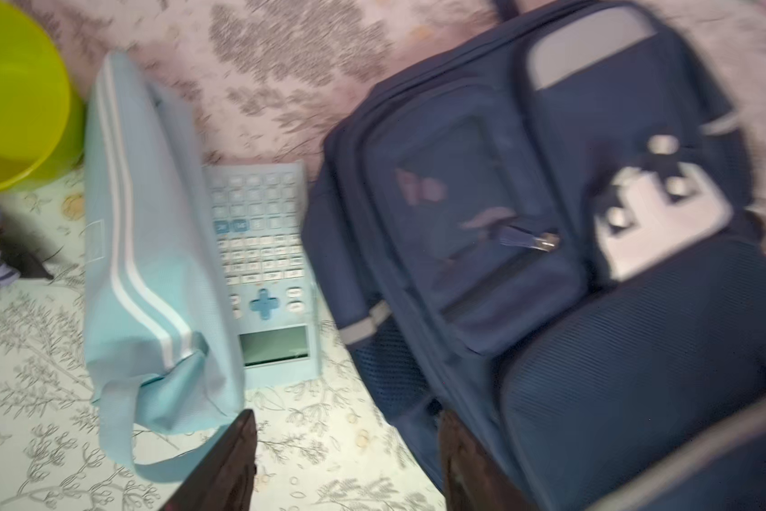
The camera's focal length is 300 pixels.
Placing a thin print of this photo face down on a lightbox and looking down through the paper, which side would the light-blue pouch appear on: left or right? Right
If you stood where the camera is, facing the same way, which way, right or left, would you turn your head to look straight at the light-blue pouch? Left
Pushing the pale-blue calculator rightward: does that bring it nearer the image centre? Yes
